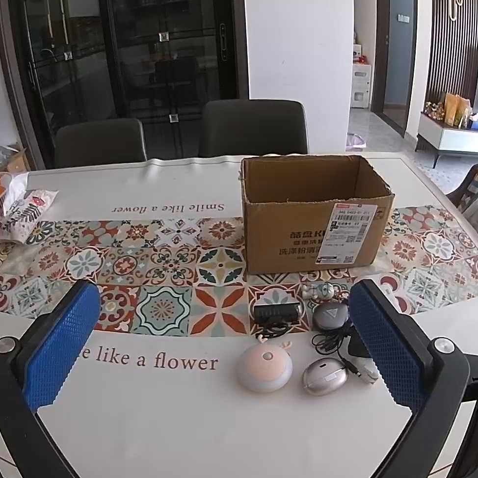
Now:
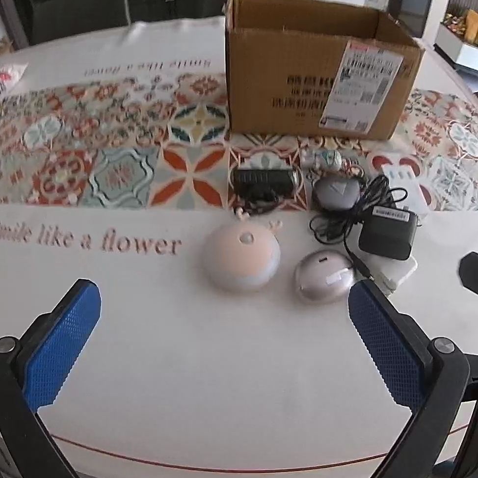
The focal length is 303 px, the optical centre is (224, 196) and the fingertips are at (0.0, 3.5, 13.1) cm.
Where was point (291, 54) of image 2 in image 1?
[293, 217]
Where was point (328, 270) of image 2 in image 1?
[326, 372]
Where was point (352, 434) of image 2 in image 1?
out of view
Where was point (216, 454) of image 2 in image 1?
out of view
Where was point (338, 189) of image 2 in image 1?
[332, 314]
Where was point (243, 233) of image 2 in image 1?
[265, 352]
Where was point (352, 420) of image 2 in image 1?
[351, 471]
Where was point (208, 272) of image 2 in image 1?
[240, 380]
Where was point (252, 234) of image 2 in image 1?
[271, 353]
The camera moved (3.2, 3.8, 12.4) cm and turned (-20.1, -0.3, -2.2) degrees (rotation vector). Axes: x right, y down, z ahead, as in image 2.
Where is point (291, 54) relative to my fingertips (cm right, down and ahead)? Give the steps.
Match in image 1: (293, 217)
Lens distortion: too large to triangulate
Depth by eye: about 29.8 cm
Right of the camera: about 7.3 cm
Down from the camera: about -15.4 cm
Offset = (right, down, depth) - fingertips = (7.3, -15.4, 29.8) - (0.0, 3.5, 13.1) = (7.3, -18.9, 16.7) cm
Between the fingers? no
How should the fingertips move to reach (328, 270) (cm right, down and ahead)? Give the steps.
Match in image 1: (326, 372)
Lens distortion: too large to triangulate
Depth by eye: about 25.5 cm
Right of the camera: about 9.3 cm
Down from the camera: about 6.7 cm
Offset = (right, down, depth) - fingertips = (9.3, 6.7, 25.5) - (0.0, 3.5, 13.1) = (9.3, 3.2, 12.4) cm
Between the fingers? no
